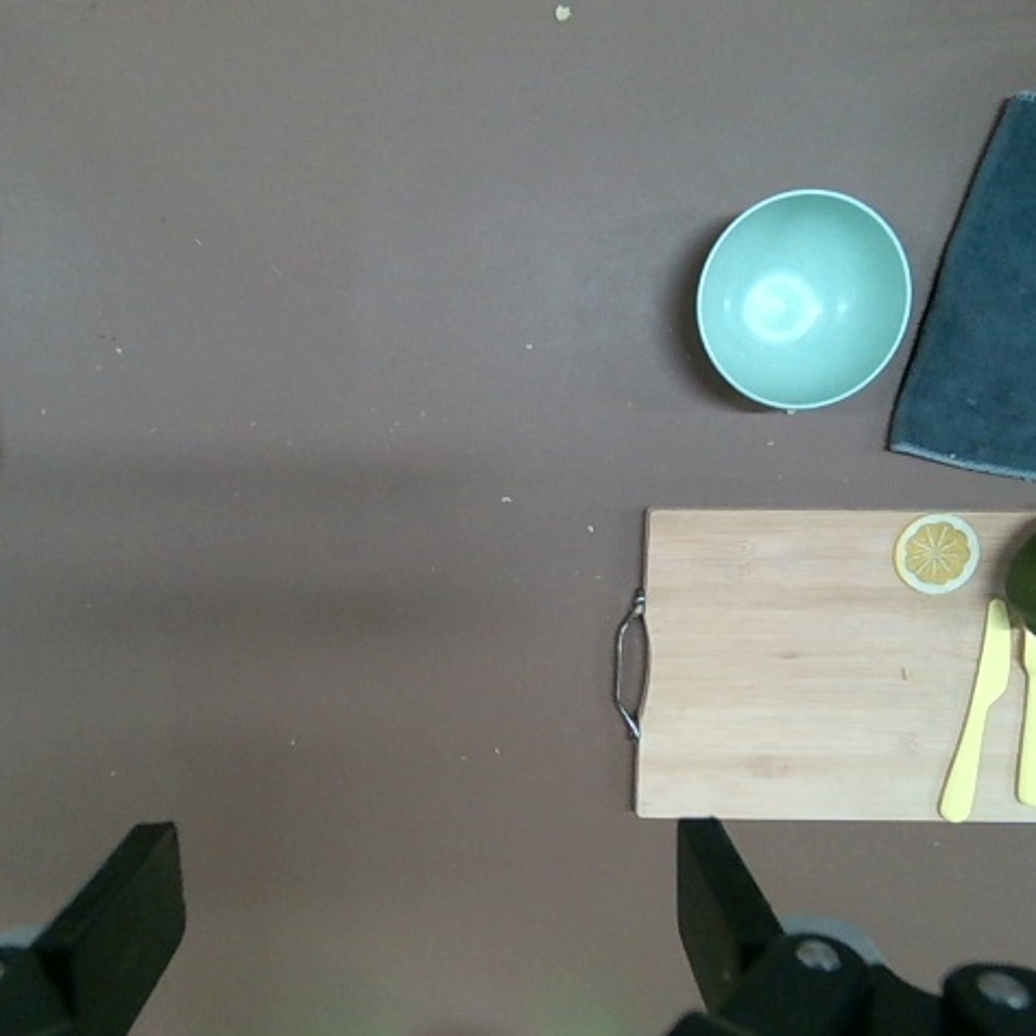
If something struck the green bowl near (803, 295) on its left as seen in the photo, would the green bowl near (803, 295) move toward the edge or the middle of the frame? the edge
To move the cutting board near (810, 681) off the picture by the shortest route, should it be slid left or right? right
